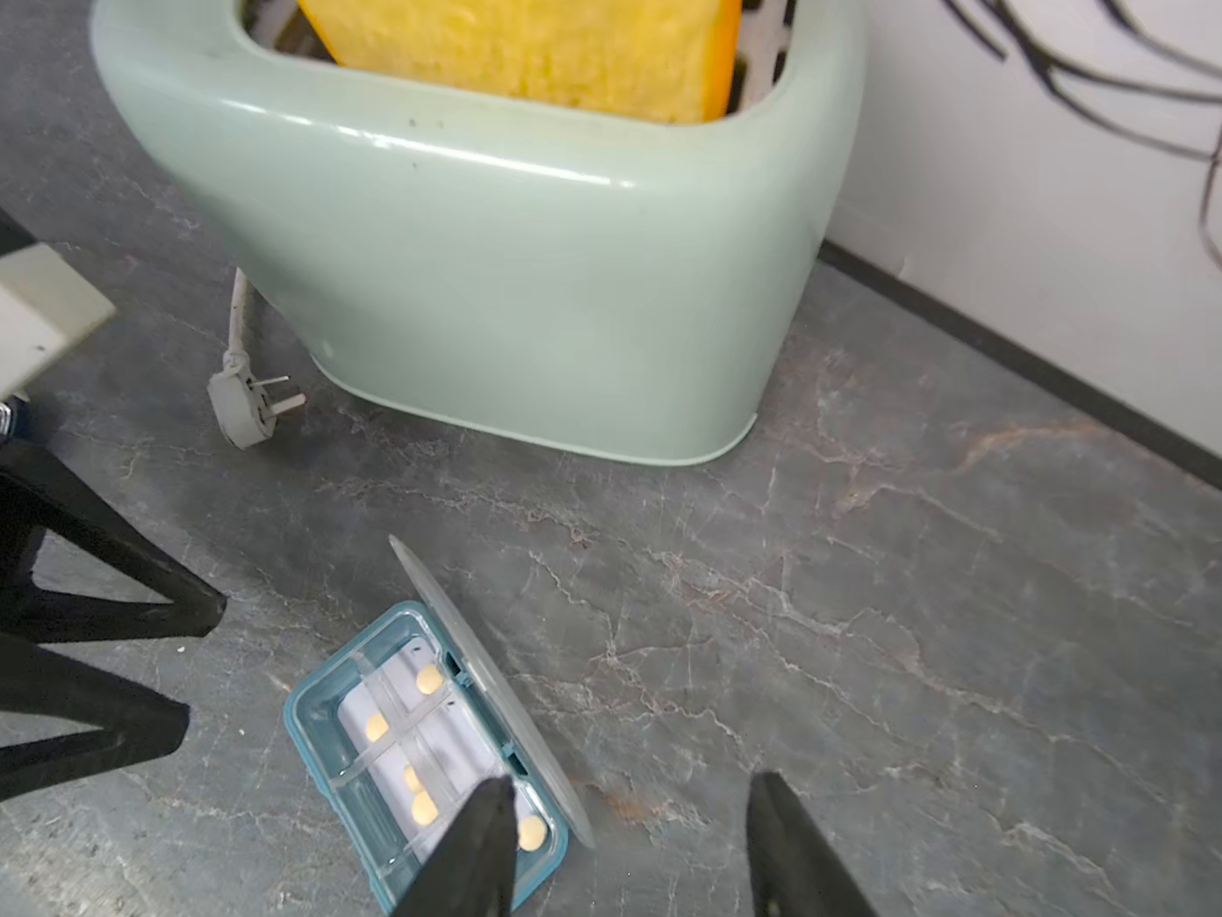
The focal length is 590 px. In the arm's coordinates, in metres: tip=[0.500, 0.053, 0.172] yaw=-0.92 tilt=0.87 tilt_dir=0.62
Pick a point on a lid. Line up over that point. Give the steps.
Lid: pixel (483, 668)
Where the gripper would land: (619, 765)
Offset right in the picture: about -0.054 m
Offset up in the picture: about 0.033 m
Picture right, in the arm's axes = (cos(yaw), sin(yaw)) = (cos(-0.92), sin(-0.92)) = (0.606, -0.796)
Picture up, in the arm's axes = (-sin(yaw), cos(yaw)) = (0.796, 0.606)
Move = offset right * picture right + offset up * picture up = -0.054 * (0.606, -0.796) + 0.033 * (0.796, 0.606) = (-0.006, 0.063) m
New position = tip + move = (0.500, 0.053) + (-0.006, 0.063) = (0.494, 0.116) m
Distance to move = sqrt((-0.006)^2 + 0.063^2) = 0.063 m
Lined up before the move (within 0.02 m)? 0.063 >= 0.02, so no
